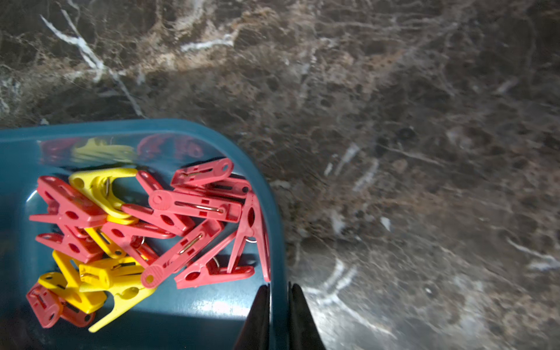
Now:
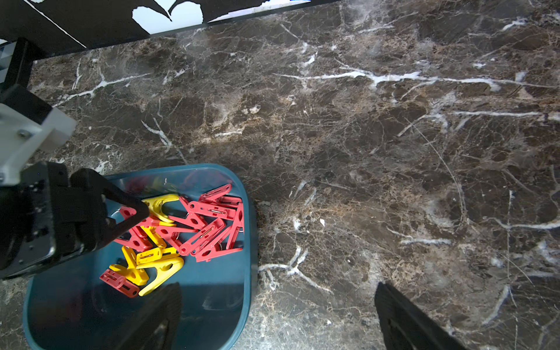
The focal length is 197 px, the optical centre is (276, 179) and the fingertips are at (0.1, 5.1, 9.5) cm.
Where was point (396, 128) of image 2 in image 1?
out of view
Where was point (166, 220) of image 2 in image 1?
[119, 215]
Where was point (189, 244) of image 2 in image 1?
[161, 268]
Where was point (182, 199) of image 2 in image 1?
[142, 176]
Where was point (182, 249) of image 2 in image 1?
[149, 278]
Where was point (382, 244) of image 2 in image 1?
[493, 267]
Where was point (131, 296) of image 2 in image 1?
[83, 324]
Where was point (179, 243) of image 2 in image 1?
[144, 254]
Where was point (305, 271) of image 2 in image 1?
[349, 301]
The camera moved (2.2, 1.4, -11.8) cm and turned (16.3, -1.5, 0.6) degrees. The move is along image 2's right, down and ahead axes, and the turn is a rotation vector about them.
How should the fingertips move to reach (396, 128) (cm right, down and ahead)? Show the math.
Same point in image 1: out of view, so can't triangulate
Depth: about 24.6 cm
Right of the camera: about 15.0 cm
Down from the camera: about -6.0 cm
Offset = (right, down, depth) - fingertips = (15.0, -6.0, 24.6) - (0.1, 5.1, 9.5) = (14.9, -11.1, 15.1) cm
Between the fingers? no
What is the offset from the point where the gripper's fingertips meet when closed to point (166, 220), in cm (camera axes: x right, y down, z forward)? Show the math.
Same point in image 1: (119, 215)
Lens distortion: small
Without the rotation = (119, 215) rotated by (-16.3, 1.5, -0.6) degrees = (113, 278)
Parallax in y = 278 - 220 = 58 px
Pixels from centre = 278 - 179 = 99 px
Depth = (focal length * move down - pixels from centre * move ahead) / parallax = (197 * 1.4 - 99 * (-11.8)) / 58 = (275.8 - (-1168.2)) / 58 = 1444 / 58 = 24.9 cm
Right of the camera: about -13.9 cm
Down from the camera: about 4.9 cm
Offset = (right, down, depth) - fingertips = (-13.9, 4.9, 24.9) - (0.1, 5.1, 9.5) = (-14.0, -0.2, 15.4) cm
Between the fingers? no
